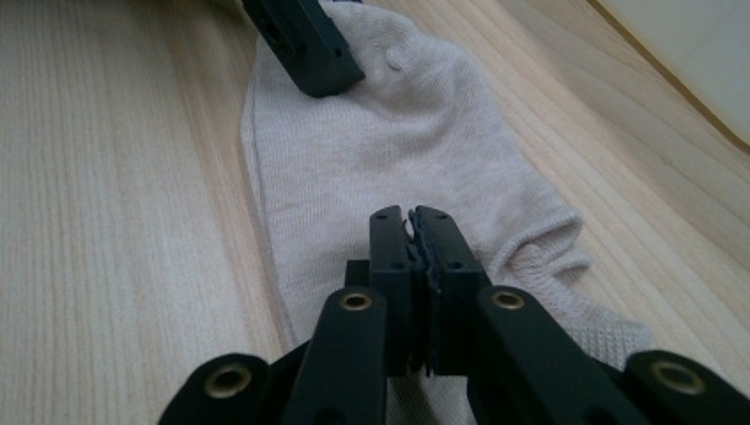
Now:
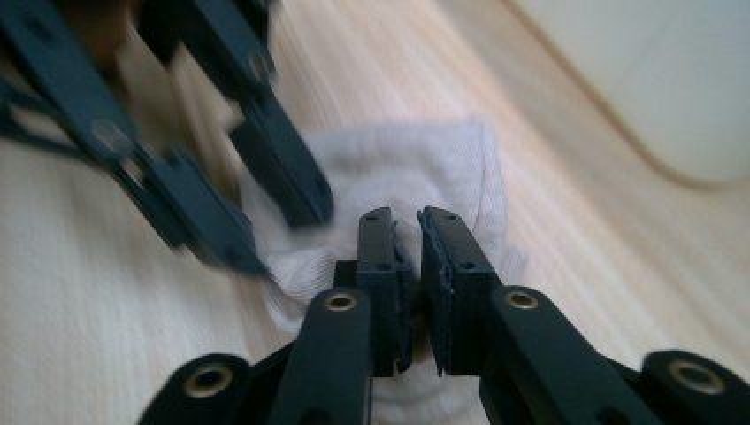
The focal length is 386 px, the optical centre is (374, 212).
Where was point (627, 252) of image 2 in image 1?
[710, 252]
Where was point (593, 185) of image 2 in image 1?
[663, 171]
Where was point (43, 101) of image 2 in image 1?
moved
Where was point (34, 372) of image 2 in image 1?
[18, 392]
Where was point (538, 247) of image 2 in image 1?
[599, 246]
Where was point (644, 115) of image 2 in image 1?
[730, 86]
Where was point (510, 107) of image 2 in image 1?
[559, 82]
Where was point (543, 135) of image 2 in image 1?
[600, 114]
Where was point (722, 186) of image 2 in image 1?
out of view
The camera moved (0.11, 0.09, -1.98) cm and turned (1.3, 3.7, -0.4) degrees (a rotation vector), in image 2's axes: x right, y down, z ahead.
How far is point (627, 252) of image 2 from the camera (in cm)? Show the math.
Same point in image 1: (710, 252)
Lens distortion: small
With the camera's turn undone = (710, 252) rotated by (-1.3, -3.7, 0.4) degrees = (669, 261)
Shift in x = 669 - 627 = 42 px
Pixels from centre = 669 - 374 = 295 px
Depth = (focal length · move right - pixels from centre · move ahead) / shift = (386 · 0.11 - 295 · (-1.98)) / 42 = (42.46 - (-584.1)) / 42 = 626.56 / 42 = 14.9 cm
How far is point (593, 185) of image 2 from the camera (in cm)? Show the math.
Same point in image 1: (663, 171)
Lens distortion: small
With the camera's turn undone = (663, 171) rotated by (-1.3, -3.7, 0.4) degrees = (626, 183)
Shift in x = 626 - 593 = 33 px
Pixels from centre = 626 - 374 = 252 px
Depth = (focal length · move right - pixels from centre · move ahead) / shift = (386 · 0.11 - 252 · (-1.98)) / 33 = (42.46 - (-498.96)) / 33 = 541.42 / 33 = 16.4 cm
